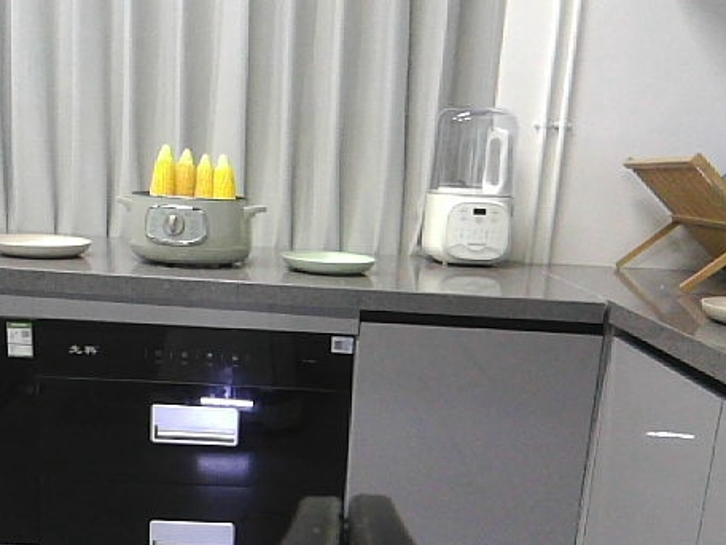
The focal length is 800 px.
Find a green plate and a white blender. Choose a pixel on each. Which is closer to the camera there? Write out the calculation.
Green plate: pixel (328, 263), depth ≈ 156.9 cm
White blender: pixel (472, 192), depth ≈ 185.9 cm
Compare the depths: 156.9 < 185.9
Closer: green plate
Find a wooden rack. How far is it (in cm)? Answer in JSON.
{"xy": [707, 215], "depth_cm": 176.5}
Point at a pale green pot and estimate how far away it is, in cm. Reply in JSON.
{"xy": [191, 228], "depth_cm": 151.3}
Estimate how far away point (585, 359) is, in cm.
149.5
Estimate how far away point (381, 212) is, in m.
2.030
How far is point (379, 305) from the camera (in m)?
1.454
